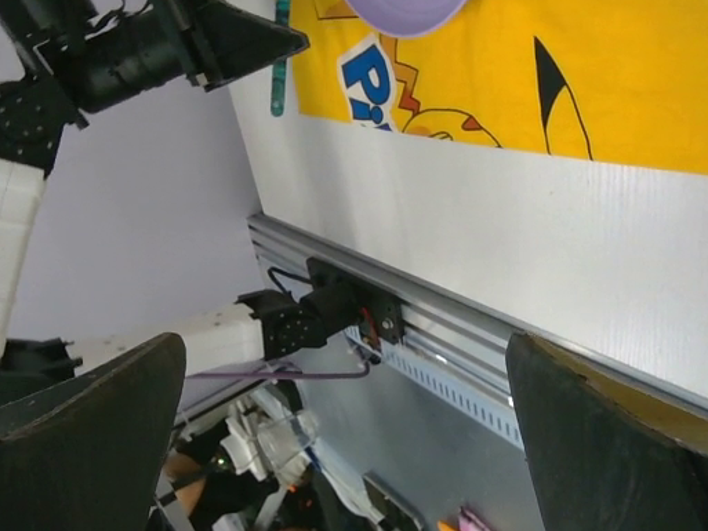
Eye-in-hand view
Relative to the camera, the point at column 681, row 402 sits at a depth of 0.373 metres.
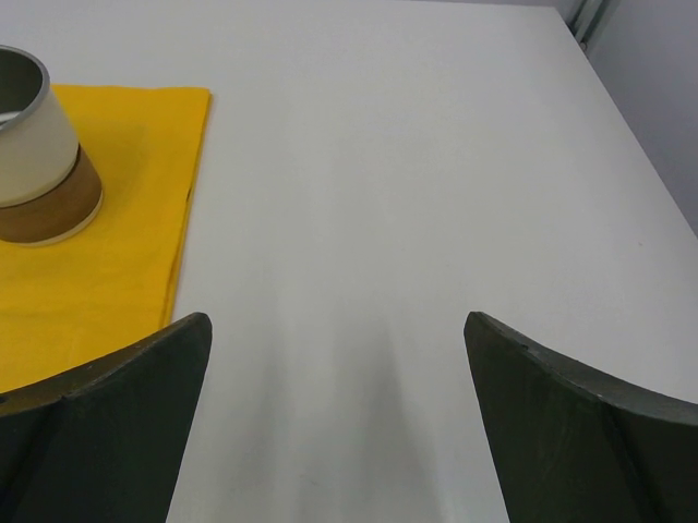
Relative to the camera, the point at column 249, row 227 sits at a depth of 0.268 metres.
